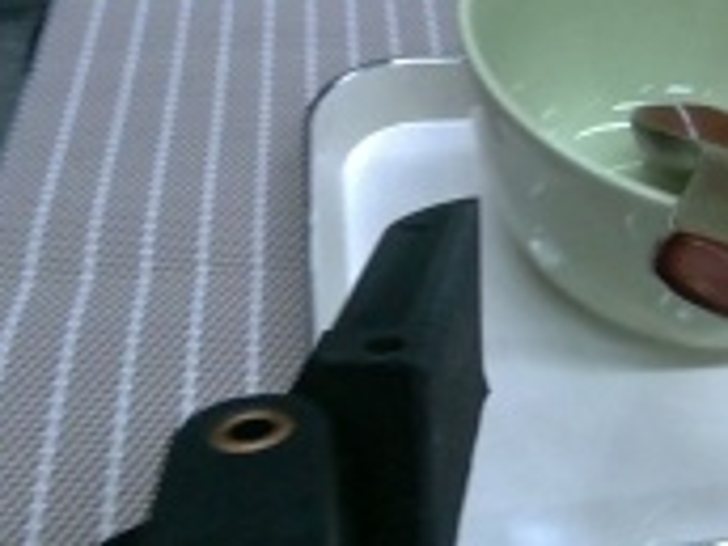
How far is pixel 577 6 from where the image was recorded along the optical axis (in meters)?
0.22

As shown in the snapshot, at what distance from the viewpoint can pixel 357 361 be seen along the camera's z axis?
0.250 ft

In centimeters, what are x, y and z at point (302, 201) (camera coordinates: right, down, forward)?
(-1.5, -1.9, 24.5)

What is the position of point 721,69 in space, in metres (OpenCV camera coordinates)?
(0.095, -0.054, 0.230)

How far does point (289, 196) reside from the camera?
24.7cm

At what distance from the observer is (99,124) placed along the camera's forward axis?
0.875 ft

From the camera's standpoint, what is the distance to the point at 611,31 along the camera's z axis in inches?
8.97

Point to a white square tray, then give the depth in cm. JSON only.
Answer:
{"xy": [603, 442], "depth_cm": 19.1}

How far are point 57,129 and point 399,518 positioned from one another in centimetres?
21.3

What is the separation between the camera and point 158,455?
198 mm

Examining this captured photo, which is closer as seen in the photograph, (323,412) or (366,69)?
(323,412)

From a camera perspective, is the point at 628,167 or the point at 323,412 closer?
the point at 323,412

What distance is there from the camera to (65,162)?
25.7 cm

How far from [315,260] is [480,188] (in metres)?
0.05

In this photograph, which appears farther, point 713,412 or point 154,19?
point 154,19

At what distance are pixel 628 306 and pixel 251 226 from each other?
0.325 feet

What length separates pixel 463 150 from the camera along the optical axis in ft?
0.83

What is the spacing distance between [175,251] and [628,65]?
12.3cm
